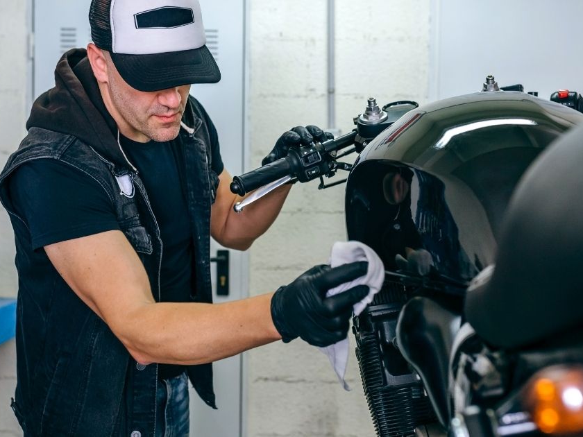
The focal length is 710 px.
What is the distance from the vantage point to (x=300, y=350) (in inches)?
90.4

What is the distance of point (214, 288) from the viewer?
229cm

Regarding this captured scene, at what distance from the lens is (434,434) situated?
74 centimetres

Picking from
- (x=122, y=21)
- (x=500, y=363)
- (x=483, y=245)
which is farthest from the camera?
(x=122, y=21)

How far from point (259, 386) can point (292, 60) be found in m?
1.06

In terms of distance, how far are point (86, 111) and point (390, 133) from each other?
0.66 m

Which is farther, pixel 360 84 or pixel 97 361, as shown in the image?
pixel 360 84

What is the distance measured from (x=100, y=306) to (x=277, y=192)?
1.82 feet

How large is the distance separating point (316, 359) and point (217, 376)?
33 cm

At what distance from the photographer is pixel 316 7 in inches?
87.3

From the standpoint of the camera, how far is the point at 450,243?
0.66 m

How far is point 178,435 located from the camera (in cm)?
150

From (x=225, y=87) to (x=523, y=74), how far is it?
3.09 ft

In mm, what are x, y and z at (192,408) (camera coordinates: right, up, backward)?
(-323, -622, -2318)

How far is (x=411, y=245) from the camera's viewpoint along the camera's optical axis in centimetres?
73

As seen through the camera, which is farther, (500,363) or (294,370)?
(294,370)

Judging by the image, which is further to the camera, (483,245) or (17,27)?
(17,27)

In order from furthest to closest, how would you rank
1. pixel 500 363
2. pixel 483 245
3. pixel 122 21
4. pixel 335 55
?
pixel 335 55 → pixel 122 21 → pixel 483 245 → pixel 500 363

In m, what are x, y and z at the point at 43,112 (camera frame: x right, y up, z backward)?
(-0.45, 0.19, -1.28)

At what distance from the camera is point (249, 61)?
2.25 meters

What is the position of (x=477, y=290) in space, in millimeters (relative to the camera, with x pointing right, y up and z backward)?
(131, -51, -498)

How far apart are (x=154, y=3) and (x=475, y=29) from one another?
4.34 feet

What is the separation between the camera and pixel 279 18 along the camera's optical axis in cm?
223
